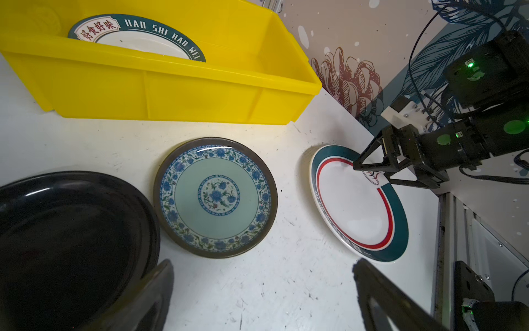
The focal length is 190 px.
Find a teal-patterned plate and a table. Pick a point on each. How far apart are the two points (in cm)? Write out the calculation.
Teal-patterned plate: pixel (214, 198), depth ≈ 23.7 cm
Table: pixel (285, 291), depth ≈ 21.4 cm
Difference in the image plane ≈ 13.0 cm
Depth difference = 23.7 - 21.4 = 2.3 cm
Distance = √(difference in the image plane² + depth difference²) = √(13.0² + 2.3²) = 13.2 cm
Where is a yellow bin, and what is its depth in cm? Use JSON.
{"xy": [172, 94], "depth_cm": 23.5}
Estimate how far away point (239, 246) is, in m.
0.208
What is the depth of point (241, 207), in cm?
24.5
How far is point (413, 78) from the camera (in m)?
0.446
